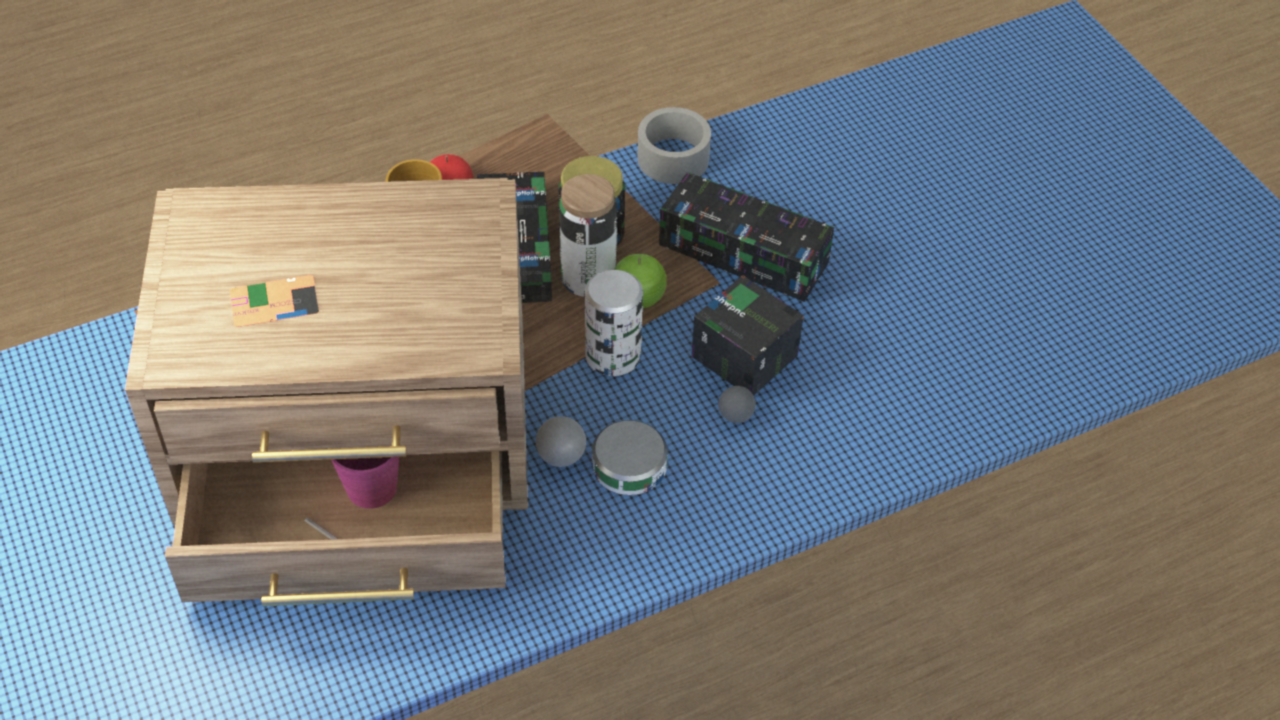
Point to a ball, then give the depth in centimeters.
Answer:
(560, 441), 185.5 centimeters

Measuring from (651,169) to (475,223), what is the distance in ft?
1.429

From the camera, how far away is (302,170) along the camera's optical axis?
348.4 cm

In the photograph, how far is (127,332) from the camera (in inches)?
79.08

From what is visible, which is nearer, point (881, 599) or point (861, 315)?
point (861, 315)

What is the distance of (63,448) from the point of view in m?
1.898

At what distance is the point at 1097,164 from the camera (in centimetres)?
222.6

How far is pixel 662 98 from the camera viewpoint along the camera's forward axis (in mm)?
3647

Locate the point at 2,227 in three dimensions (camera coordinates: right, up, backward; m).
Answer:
(-1.283, 0.267, -3.364)

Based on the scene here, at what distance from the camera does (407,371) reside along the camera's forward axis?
1.672m

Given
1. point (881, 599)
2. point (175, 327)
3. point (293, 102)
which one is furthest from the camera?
point (293, 102)

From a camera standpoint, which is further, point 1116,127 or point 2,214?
point 2,214

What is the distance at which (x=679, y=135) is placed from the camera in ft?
7.332

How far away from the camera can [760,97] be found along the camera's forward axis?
365.5cm

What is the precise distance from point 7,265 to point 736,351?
194.1cm

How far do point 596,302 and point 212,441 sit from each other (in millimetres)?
454

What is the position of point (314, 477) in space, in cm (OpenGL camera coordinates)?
(-36.1, -13.0, -185.3)

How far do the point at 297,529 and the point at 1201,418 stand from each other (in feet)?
6.329
